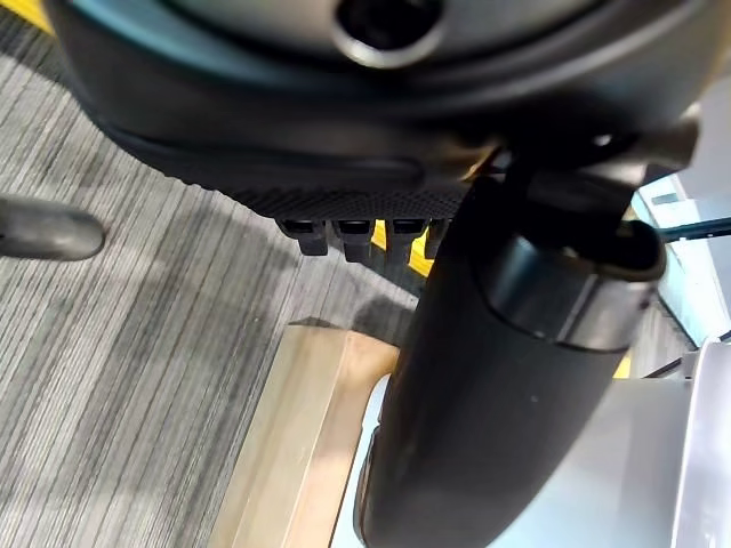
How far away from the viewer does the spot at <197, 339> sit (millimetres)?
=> approx. 478 mm
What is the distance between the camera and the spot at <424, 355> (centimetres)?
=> approx. 7.3 cm
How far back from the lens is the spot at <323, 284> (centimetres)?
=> approx. 57.7 cm
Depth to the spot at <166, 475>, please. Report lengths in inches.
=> approx. 17.9 in
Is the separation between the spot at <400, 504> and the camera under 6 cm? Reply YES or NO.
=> NO
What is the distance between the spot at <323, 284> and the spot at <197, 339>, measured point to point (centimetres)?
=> approx. 20.2 cm
